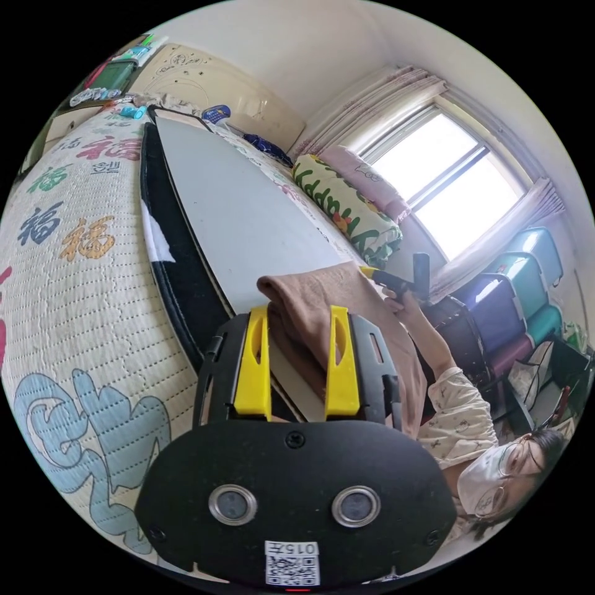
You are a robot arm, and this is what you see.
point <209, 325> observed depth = 16.3cm
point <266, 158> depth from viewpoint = 123.5cm
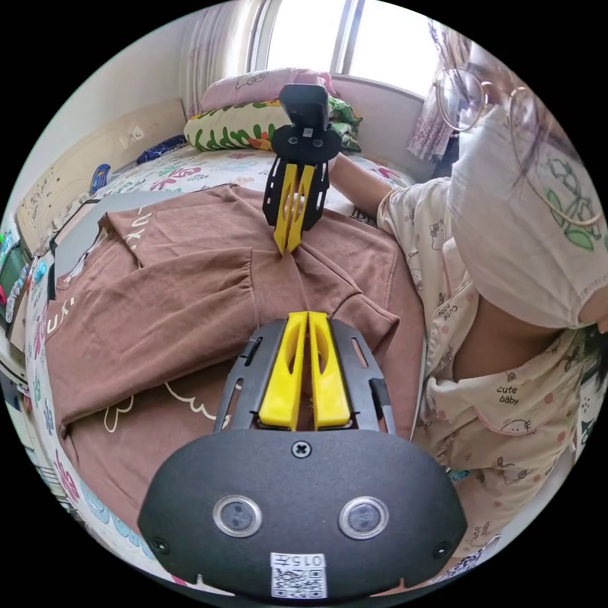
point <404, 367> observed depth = 17.3cm
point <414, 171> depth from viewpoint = 93.6cm
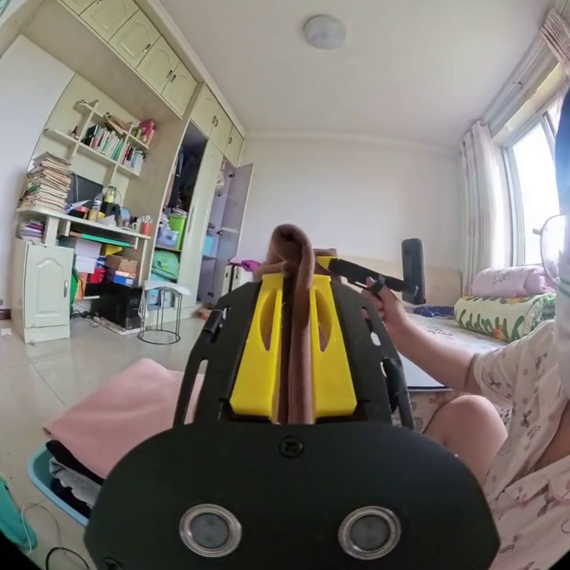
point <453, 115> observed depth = 209.7cm
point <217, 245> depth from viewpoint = 362.8cm
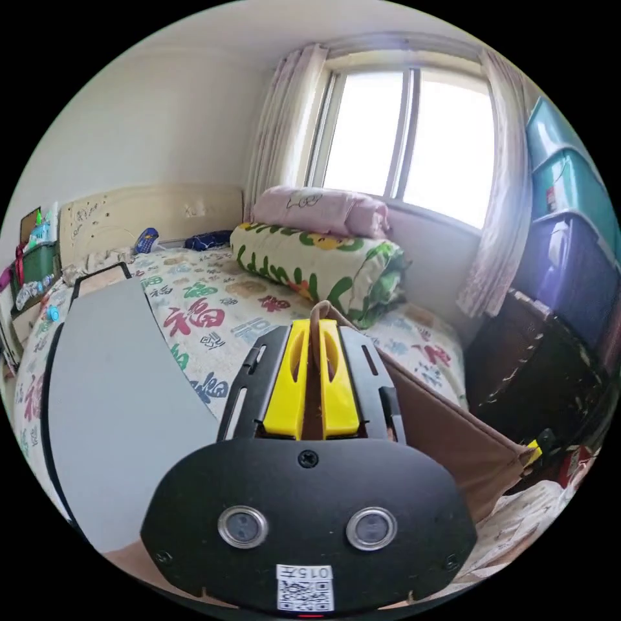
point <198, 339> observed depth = 54.4cm
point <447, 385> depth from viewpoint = 55.7cm
